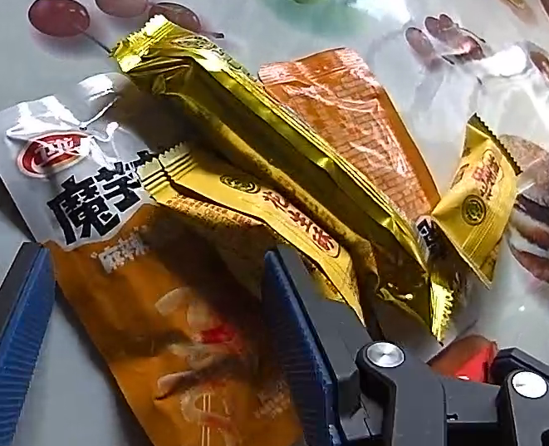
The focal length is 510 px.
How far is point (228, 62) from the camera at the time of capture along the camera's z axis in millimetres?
141

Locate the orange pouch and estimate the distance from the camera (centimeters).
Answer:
[190,368], 12.5 centimeters

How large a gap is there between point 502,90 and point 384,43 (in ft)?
0.305

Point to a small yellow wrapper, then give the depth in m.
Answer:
(240, 206), 0.132 m

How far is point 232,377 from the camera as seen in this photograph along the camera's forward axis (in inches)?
5.04

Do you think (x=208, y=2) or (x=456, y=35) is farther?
(x=456, y=35)

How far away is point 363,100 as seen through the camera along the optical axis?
19.3 cm

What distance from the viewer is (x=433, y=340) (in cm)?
17.8

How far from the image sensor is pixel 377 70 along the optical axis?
0.214 meters

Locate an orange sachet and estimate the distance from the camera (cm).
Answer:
(356,115), 18.8 cm

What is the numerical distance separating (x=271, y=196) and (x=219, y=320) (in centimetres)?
3.6

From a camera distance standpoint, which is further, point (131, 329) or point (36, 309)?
point (131, 329)

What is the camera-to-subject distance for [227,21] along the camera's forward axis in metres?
0.180

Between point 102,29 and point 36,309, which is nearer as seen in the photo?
point 36,309

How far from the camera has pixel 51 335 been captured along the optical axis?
0.118m

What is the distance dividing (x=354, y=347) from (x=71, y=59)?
118 millimetres

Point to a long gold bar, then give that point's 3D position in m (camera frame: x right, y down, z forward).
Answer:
[273, 144], at (0.000, -0.022, 0.142)

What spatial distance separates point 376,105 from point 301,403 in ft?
0.432

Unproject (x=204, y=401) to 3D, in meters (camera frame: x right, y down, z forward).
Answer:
(-0.016, 0.046, 0.124)

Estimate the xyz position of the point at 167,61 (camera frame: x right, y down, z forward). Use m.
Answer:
(-0.029, -0.045, 0.135)

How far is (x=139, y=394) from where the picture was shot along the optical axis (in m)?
0.120
